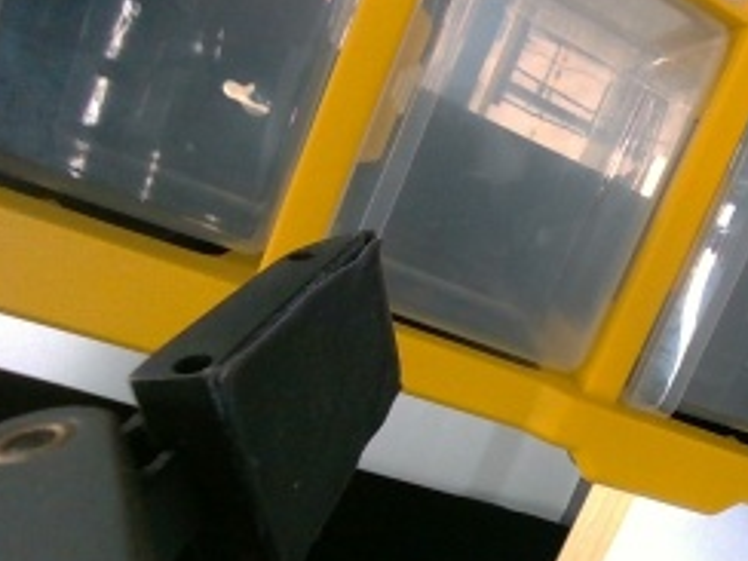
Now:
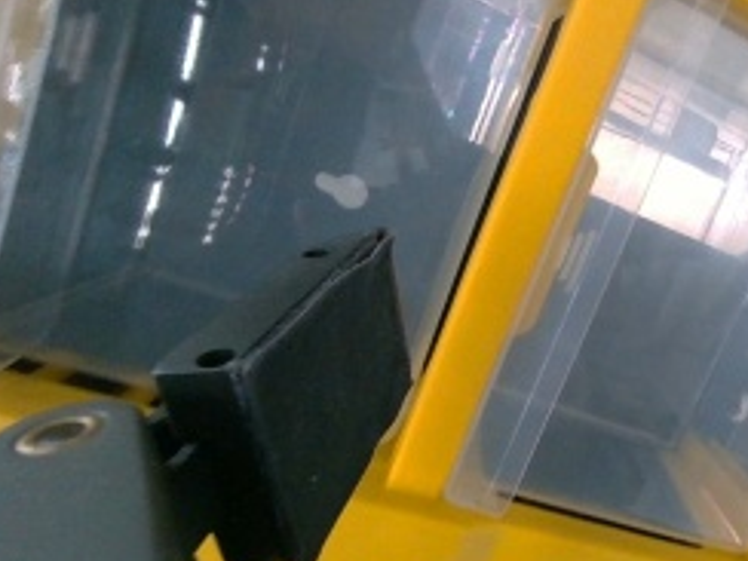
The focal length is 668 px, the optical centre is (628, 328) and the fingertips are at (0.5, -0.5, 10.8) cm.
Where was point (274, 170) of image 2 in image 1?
[188, 77]
